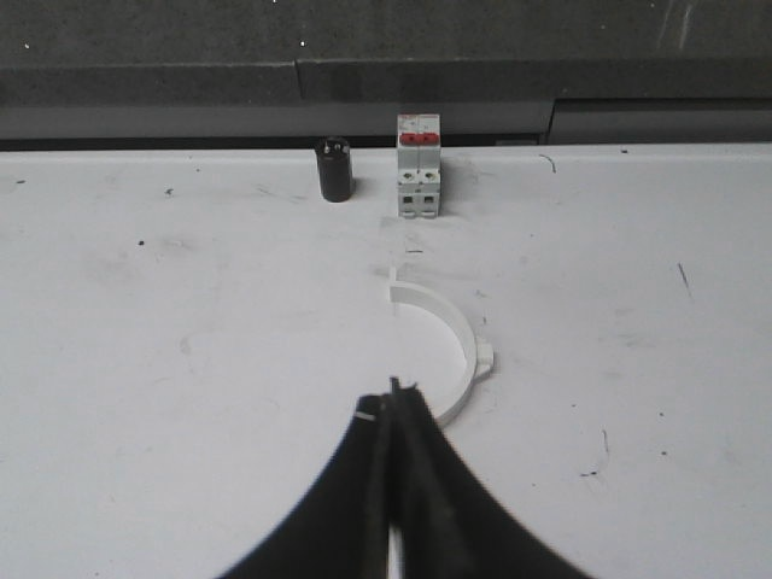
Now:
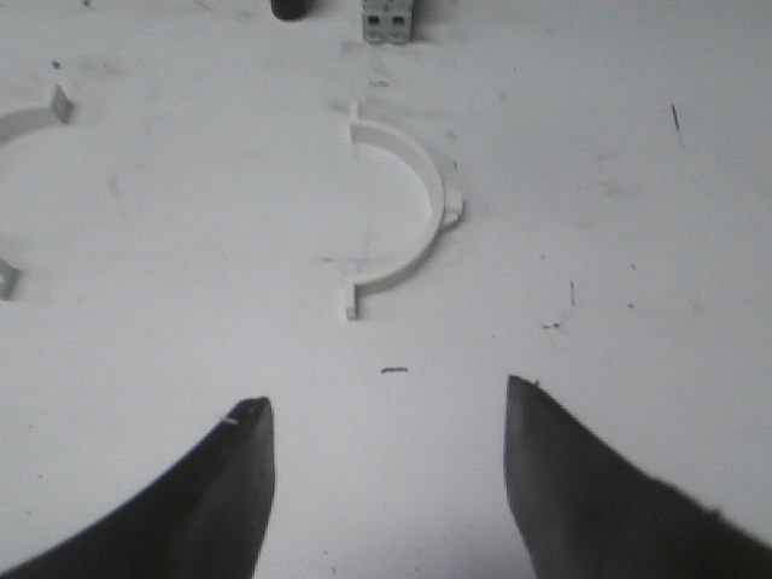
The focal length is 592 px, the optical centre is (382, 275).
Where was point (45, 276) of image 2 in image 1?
[119, 429]
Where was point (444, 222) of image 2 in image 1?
[477, 373]
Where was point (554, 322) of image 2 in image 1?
[591, 470]
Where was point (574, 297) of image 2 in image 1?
[607, 444]
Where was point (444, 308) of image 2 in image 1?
[482, 455]
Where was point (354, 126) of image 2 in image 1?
[393, 287]
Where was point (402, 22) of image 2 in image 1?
[431, 200]
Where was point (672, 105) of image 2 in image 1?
[679, 264]
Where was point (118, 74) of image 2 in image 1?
[193, 249]
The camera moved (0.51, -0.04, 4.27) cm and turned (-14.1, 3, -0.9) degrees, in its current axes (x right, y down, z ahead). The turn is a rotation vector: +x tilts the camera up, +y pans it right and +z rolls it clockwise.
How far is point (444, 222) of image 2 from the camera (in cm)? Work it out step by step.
In image 1: (477, 373)
Lens distortion: small
With the camera's turn undone = (477, 373) rotated by (14.1, -3, 0.9) degrees = (444, 227)
Parallax in y = 227 - 222 = 5 px, too small to triangulate
Estimated depth: about 37.7 cm
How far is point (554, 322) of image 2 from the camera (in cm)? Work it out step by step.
In image 1: (591, 470)
Lens distortion: small
With the camera's turn undone = (591, 470) rotated by (14.1, -3, 0.9) degrees = (546, 319)
Parallax in x = 546 - 554 = -8 px, too small to triangulate
Estimated depth: about 35.8 cm
